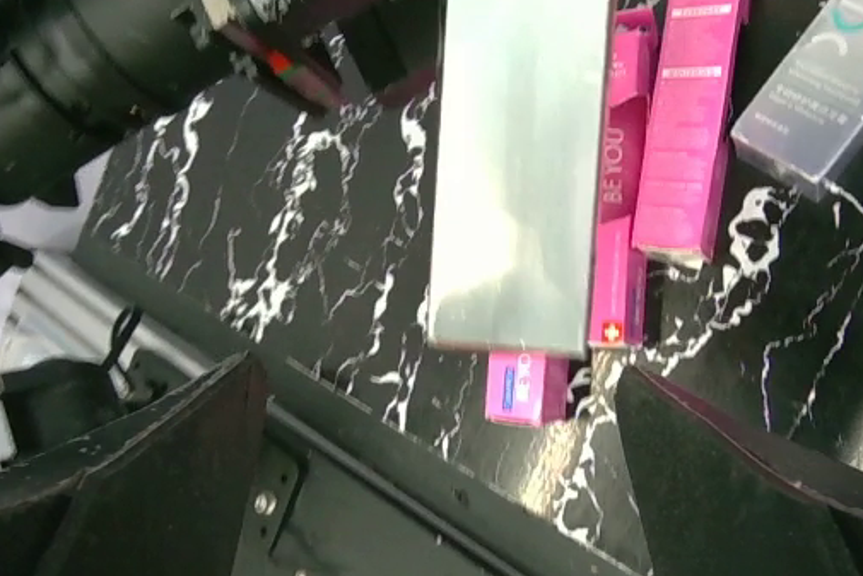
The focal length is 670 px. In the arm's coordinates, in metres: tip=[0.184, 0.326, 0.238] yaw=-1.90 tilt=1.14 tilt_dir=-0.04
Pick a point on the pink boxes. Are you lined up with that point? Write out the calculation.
Pink boxes: pixel (692, 84)
Spot straight below the gripper: (675, 404)
Error right in the image ≈ 0.028 m
Error up in the image ≈ 0.147 m
Image right, in the arm's axes = (cos(yaw), sin(yaw)) = (cos(-1.90), sin(-1.90)) = (-0.323, -0.946)
Image up, in the arm's axes = (-sin(yaw), cos(yaw)) = (0.946, -0.323)
Move = error right × image right + error up × image up = 0.028 × (-0.323, -0.946) + 0.147 × (0.946, -0.323) = (0.130, -0.074) m
Target = tip + move = (0.184, 0.326) + (0.130, -0.074) = (0.314, 0.252) m
Length of the move = √(0.130² + (-0.074)²) = 0.150 m
Lined up (within 0.02 m)? 0.150 ≥ 0.02, so no
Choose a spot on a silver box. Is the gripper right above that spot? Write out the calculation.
Silver box: pixel (862, 41)
Spot straight below the gripper: (675, 404)
Error right in the image ≈ 0.097 m
Error up in the image ≈ 0.147 m
Image right, in the arm's axes = (cos(yaw), sin(yaw)) = (cos(-1.90), sin(-1.90)) = (-0.323, -0.946)
Image up, in the arm's axes = (-sin(yaw), cos(yaw)) = (0.946, -0.323)
Move = error right × image right + error up × image up = 0.097 × (-0.323, -0.946) + 0.147 × (0.946, -0.323) = (0.108, -0.139) m
Target = tip + move = (0.184, 0.326) + (0.108, -0.139) = (0.292, 0.187) m
Length of the move = √(0.108² + (-0.139)²) = 0.176 m
Lined up (within 0.02 m)? 0.176 ≥ 0.02, so no
